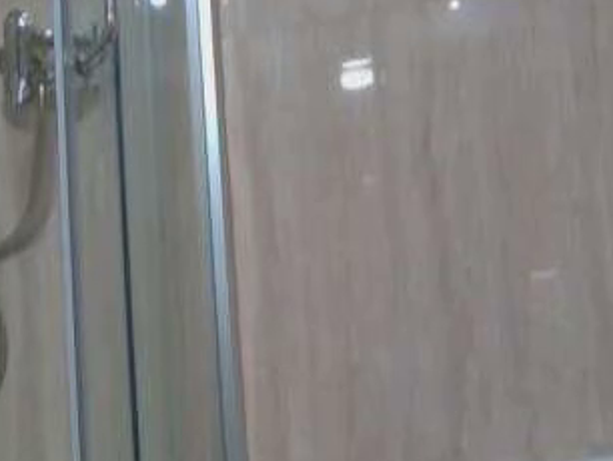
Would point column 39, row 131 be more than 100 in from the camera in this shot? Answer yes or no.
No.
How far away does point column 153, row 181 sit from the point where this was shot, in inches?
35.1
Checking: how far is point column 153, row 181 from point column 203, row 299, in inches?
8.6
Need depth of point column 377, row 451 from the camera. [inches]
40.0
Is point column 229, row 443 at less than 27 in from the camera? Answer yes or no.
No.
Distance of point column 101, row 35 from the lens, in inches?
29.3
what is distance of point column 203, row 299 to the camera
[inches]
41.8
What's the distance to point column 133, row 75 from the camera position, in inches?
32.9
